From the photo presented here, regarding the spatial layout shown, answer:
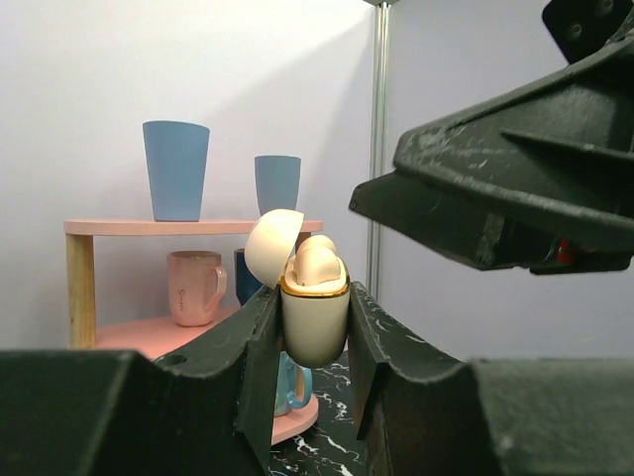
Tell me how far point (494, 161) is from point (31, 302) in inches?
26.48

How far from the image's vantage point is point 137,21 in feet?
2.09

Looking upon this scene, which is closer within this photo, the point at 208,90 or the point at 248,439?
the point at 248,439

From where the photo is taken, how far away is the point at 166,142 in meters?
0.49

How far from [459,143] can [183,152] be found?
45.1 centimetres

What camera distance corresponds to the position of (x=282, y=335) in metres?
0.12

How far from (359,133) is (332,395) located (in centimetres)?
64.8

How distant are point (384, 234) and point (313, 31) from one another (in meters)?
0.53

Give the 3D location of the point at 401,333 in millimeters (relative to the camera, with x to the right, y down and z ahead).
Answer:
(20, 22, 94)

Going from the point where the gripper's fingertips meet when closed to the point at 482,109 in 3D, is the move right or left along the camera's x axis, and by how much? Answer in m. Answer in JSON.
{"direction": "right", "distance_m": 0.053}

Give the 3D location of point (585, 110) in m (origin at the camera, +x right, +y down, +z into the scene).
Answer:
(0.086, -0.042, 0.122)

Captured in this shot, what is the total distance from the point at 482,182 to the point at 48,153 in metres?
0.65

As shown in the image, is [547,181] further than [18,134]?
No

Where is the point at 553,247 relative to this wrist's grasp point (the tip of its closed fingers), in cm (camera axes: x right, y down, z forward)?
(9.9, -1.7, 0.9)

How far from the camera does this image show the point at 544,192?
11.6 cm

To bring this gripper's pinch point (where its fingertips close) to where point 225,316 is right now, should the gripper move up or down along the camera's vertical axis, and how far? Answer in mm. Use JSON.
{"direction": "down", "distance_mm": 109}

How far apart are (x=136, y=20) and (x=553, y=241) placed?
0.72 metres

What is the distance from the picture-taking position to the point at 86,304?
1.598 ft

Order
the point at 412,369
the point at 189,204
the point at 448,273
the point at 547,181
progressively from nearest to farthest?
1. the point at 412,369
2. the point at 547,181
3. the point at 189,204
4. the point at 448,273

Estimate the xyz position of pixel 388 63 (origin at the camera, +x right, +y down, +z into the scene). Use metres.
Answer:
(0.188, -0.473, 1.024)

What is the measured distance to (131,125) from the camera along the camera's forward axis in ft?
2.11

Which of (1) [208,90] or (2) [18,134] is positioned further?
(1) [208,90]

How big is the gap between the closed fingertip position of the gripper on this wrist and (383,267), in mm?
937

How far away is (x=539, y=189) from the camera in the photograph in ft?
0.38

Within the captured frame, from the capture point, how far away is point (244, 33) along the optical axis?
0.77m

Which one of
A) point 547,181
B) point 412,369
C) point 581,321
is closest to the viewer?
point 412,369

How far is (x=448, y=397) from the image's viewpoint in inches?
1.65
